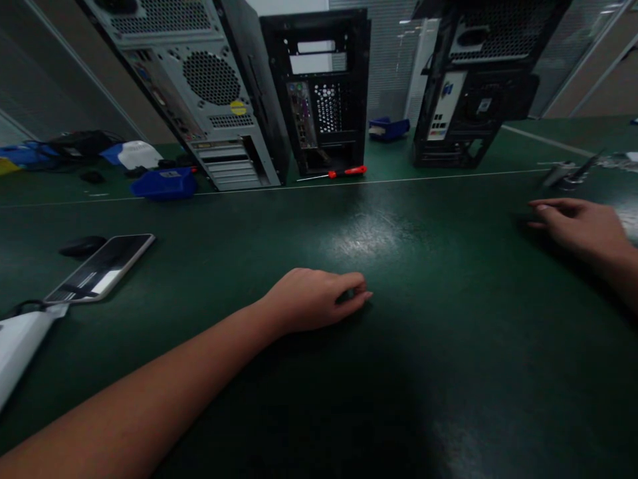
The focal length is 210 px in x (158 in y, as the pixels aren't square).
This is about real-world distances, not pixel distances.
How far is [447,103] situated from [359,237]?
1.495 ft

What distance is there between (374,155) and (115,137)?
3.769 ft

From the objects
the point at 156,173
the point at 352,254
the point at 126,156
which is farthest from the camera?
the point at 126,156

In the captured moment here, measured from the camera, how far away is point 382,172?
59.3 cm

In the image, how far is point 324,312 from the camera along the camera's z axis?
0.22m

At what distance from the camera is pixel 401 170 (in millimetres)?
591

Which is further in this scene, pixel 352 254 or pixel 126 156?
pixel 126 156

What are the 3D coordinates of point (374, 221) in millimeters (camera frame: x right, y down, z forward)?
(109, -45, 398)

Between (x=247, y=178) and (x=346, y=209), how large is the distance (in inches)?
11.29

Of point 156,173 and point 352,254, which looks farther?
point 156,173

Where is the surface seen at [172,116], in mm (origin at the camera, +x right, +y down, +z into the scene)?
(-277, -312, 420)

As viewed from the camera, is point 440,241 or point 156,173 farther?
point 156,173

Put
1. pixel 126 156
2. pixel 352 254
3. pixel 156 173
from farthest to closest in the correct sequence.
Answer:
pixel 126 156 > pixel 156 173 > pixel 352 254

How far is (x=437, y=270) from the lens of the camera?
0.946ft

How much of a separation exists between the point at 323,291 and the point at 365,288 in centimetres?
6.8

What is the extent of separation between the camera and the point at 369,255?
1.063 feet

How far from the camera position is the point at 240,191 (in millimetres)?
582

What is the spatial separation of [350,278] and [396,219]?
9.03 inches

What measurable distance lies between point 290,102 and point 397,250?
46.8cm

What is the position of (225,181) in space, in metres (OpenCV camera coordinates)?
(-0.237, -0.196, 0.554)

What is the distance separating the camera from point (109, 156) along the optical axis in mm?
818

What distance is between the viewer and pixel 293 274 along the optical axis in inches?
10.02

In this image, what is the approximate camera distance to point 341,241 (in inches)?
14.13
